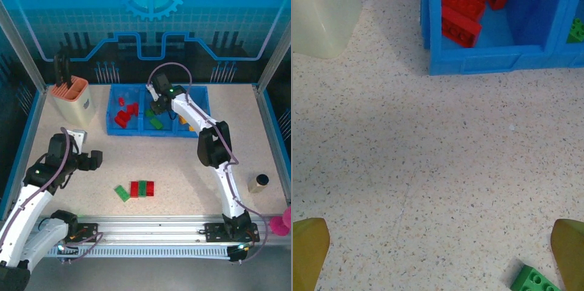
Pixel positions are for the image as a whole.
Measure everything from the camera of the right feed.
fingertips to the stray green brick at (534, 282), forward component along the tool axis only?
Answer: About 84 mm.
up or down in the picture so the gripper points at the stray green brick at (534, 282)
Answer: Down.
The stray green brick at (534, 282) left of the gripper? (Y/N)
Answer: N.
